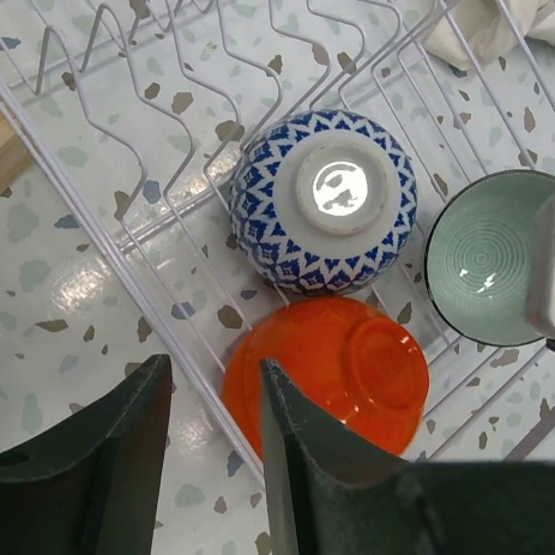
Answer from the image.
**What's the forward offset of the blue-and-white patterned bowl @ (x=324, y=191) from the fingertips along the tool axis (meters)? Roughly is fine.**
About 0.12 meters.

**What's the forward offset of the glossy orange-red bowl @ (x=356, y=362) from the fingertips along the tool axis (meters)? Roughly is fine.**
About 0.05 meters.

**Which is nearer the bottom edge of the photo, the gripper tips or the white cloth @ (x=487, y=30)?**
The gripper tips.

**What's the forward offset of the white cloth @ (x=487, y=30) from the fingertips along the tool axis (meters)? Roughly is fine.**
About 0.30 meters.

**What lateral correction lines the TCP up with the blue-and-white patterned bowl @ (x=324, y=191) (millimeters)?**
53 millimeters right.

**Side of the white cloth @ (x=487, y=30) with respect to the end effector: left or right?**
Right.

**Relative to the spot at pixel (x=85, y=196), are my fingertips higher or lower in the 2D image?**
Lower.

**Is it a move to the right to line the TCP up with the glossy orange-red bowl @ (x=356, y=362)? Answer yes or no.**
Yes.

